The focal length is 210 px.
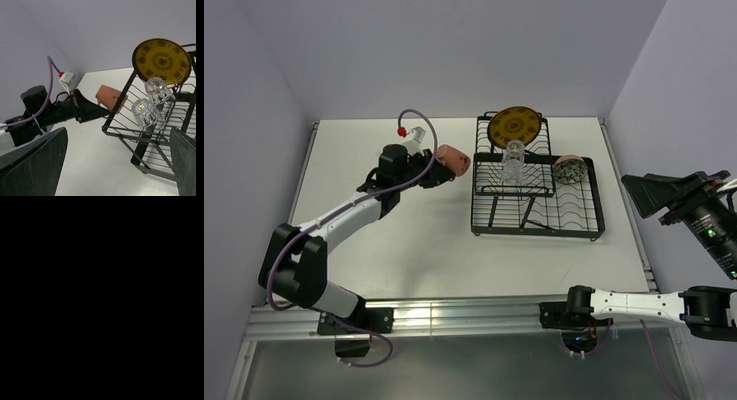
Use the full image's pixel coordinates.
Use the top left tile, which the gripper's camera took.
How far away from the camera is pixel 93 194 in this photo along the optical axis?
2.343 ft

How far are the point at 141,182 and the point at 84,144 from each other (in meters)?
0.331

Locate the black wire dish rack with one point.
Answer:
(126, 132)

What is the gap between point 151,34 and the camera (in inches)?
33.38

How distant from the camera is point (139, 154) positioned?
655mm

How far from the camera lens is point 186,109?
27.19 inches

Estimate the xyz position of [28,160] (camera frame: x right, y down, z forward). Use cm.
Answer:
(-3.0, 2.8, 9.6)

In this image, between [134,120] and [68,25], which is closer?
[134,120]

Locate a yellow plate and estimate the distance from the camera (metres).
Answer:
(162,61), 0.519 metres

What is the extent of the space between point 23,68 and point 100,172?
0.632m

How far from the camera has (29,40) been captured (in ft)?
3.577

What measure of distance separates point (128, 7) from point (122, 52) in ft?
0.804

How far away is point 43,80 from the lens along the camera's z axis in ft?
3.735

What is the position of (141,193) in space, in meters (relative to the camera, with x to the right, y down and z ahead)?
(0.131, 0.290, 0.615)

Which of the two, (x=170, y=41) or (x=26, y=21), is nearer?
(x=170, y=41)

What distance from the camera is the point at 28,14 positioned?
3.574 ft

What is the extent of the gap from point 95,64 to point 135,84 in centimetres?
32.0

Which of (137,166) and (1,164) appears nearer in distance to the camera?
(1,164)

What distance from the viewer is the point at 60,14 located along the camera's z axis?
39.21 inches
